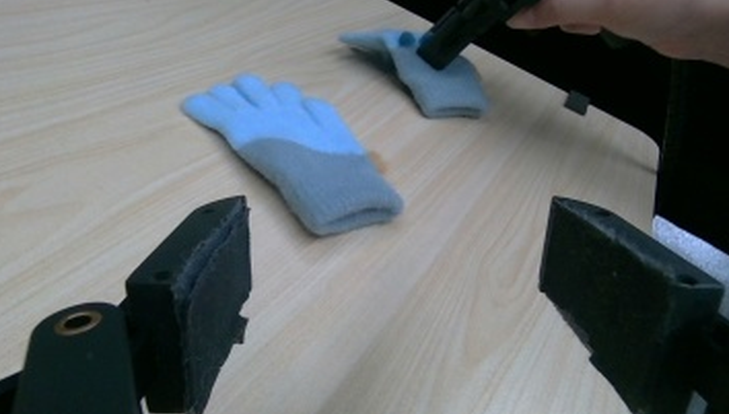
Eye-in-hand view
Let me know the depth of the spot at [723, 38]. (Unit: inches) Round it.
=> I'd estimate 11 in.
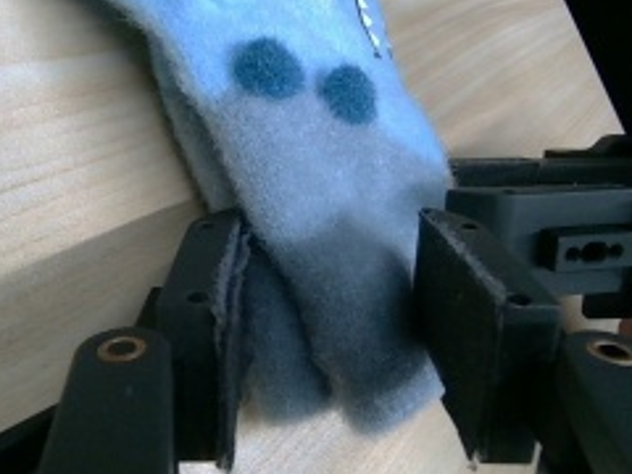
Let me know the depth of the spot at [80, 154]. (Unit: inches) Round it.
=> I'd estimate 4 in.
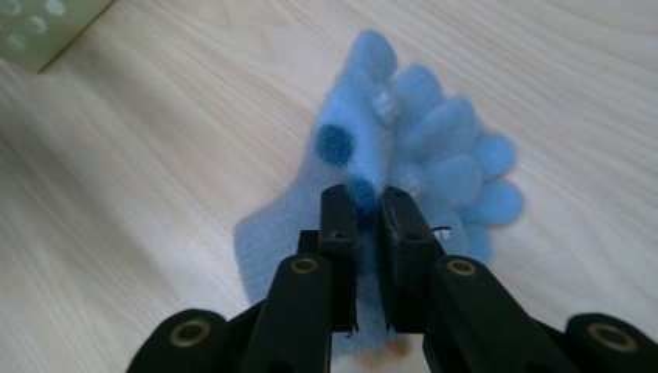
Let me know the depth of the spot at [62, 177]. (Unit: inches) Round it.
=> I'd estimate 8 in.
